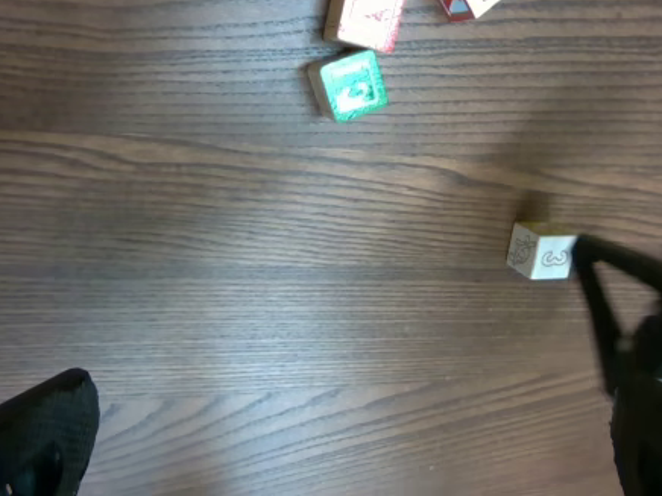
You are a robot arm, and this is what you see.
Given the gripper's current pointing direction, how far ahead of the fingertips is the pale block seen at (x=368, y=2), in cm? Leave out the unit. 18.8
Using the camera on my hand, how far up or down is the pale block seen at (x=368, y=2) from where I point, in cm? Leave out the unit. Positive means up. 6.4
How far is it, along the gripper's heading, from the fingertips to the whitish block seen at (x=539, y=251), in cm? Leave out the unit. 20.3
Tool tip moves 8 cm along its heading. Still short of the green-bordered block seen at (x=348, y=79) afterwards? (yes/no) Yes.
Say the move that gets the fingers lined up with the green-bordered block seen at (x=348, y=79). (Unit: cm) Leave out the unit. Count left and up as positive. [-0.1, 2.9]
Tell me the sideways offset of the pale block seen at (x=368, y=2) relative to the end effector. (Unit: cm) Leave out the unit. Use signs: + is left. -1.0
Does the whitish block seen at (x=539, y=251) lie left or right of the jaws? right
